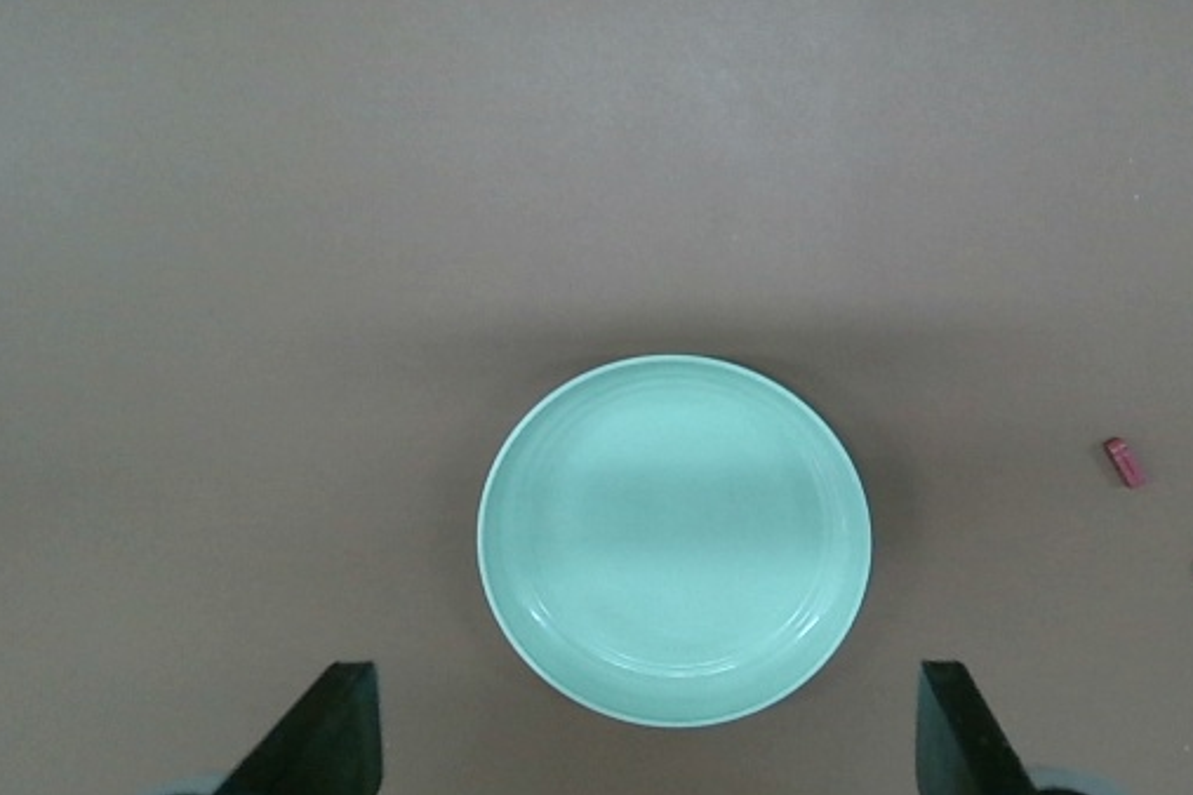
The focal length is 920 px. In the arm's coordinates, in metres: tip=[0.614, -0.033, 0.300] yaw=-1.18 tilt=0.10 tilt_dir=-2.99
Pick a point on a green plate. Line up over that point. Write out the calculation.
Green plate: at (671, 532)
Spot straight below the gripper: (700, 357)
Offset right in the image ≈ -0.019 m
Offset up in the image ≈ -0.098 m
Image right, in the arm's axes = (cos(yaw), sin(yaw)) = (cos(-1.18), sin(-1.18)) = (0.381, -0.925)
Image up, in the arm's axes = (-sin(yaw), cos(yaw)) = (0.925, 0.381)
Move = offset right × image right + offset up × image up = -0.019 × (0.381, -0.925) + (-0.098) × (0.925, 0.381) = (-0.098, -0.020) m
New position = tip + move = (0.614, -0.033) + (-0.098, -0.020) = (0.516, -0.053) m
Distance to move = √((-0.098)² + (-0.020)²) = 0.100 m
Already lined up (within 0.02 m)? 0.100 ≥ 0.02, so no
